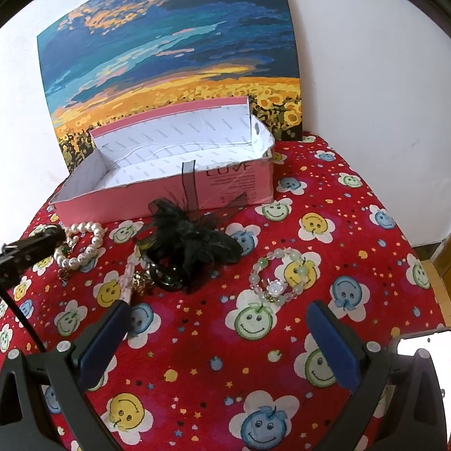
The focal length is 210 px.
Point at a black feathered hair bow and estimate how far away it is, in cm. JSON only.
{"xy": [185, 248], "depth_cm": 15.4}
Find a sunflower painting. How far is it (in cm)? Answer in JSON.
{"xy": [133, 68], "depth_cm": 25.3}
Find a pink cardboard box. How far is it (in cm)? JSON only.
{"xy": [134, 166], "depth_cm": 33.6}
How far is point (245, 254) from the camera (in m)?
0.179
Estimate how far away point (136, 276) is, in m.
0.160
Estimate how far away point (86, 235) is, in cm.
22.9
